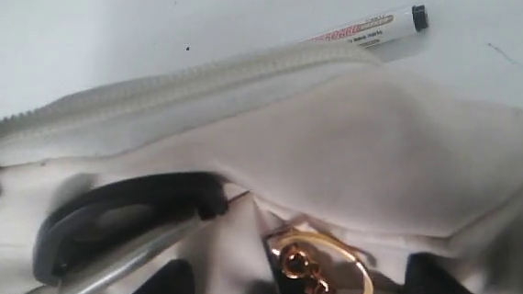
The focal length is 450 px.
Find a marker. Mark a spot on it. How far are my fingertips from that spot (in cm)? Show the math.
Where the fingertips would meet: at (298, 290), depth ≈ 12.0 cm
Marker: at (396, 24), depth ≈ 24.7 cm
Ahead = object depth − fingertip depth = 24.7 − 12.0 = 12.7 cm
Right of the fingertips ≈ 5.5 cm
Down from the fingertips ≈ -11.1 cm
Distance = √(ahead² + right² + down²) = √(12.7² + 5.5² + (-11.1)²) = 17.7 cm
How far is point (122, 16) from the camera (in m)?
0.369
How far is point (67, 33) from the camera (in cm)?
39.8
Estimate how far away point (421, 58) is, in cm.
25.3
